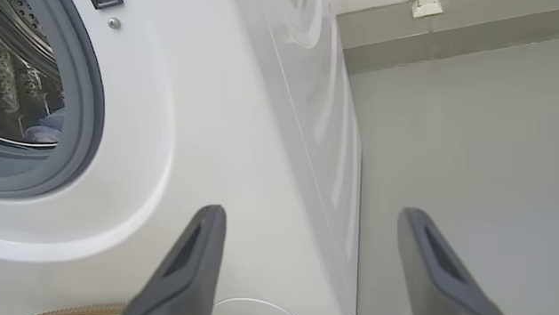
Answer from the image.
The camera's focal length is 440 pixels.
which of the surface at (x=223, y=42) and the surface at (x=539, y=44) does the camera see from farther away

surface at (x=539, y=44)

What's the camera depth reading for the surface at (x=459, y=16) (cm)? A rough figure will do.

100

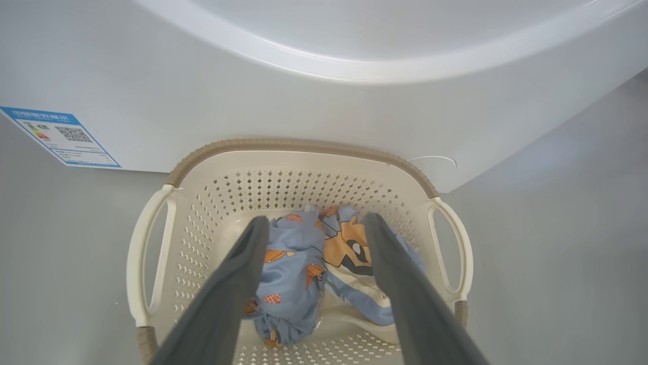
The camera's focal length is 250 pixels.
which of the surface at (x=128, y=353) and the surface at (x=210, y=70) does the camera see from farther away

surface at (x=128, y=353)

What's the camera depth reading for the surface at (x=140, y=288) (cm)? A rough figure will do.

17

